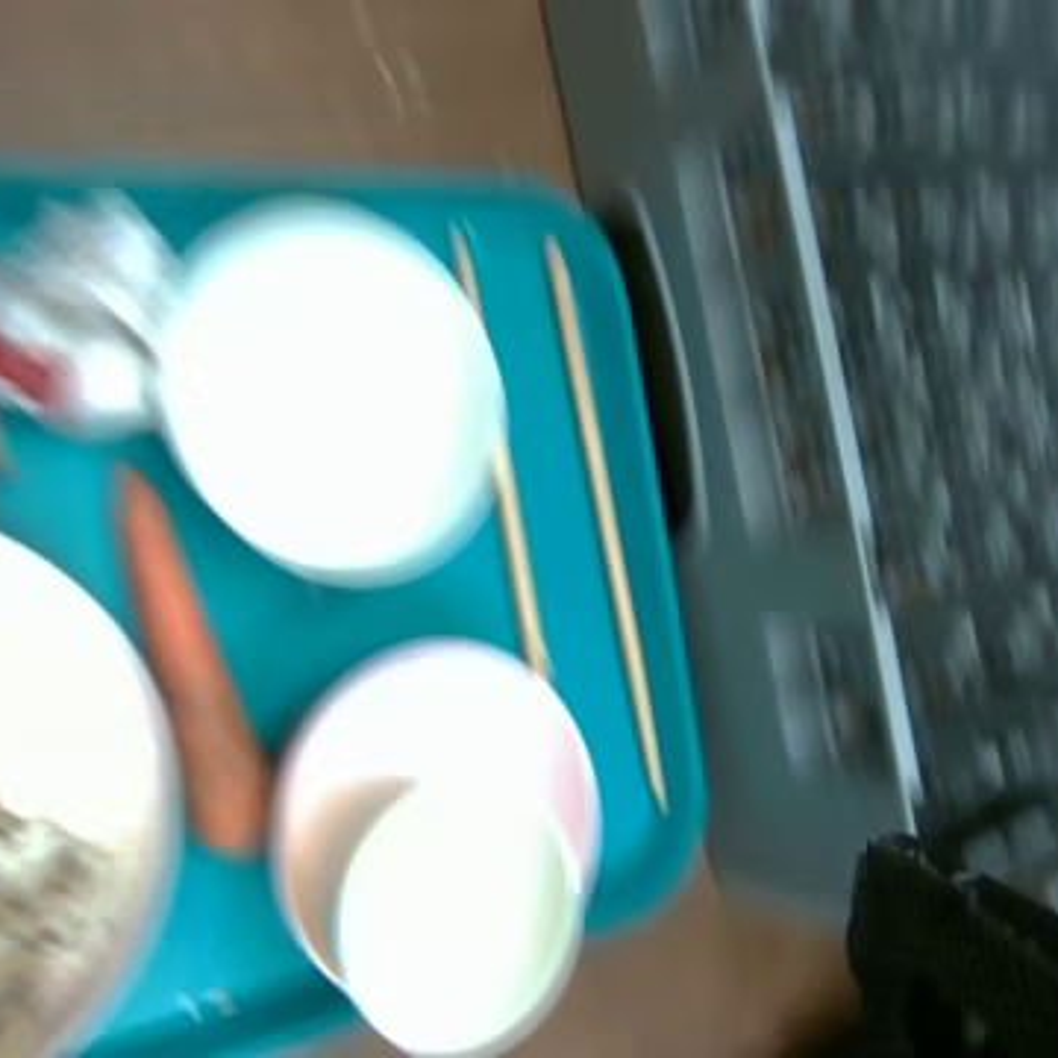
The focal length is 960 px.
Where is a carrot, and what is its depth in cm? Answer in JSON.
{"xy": [224, 759], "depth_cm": 31.0}
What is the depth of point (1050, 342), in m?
0.54
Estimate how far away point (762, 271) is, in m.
0.36
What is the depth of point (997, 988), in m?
0.07
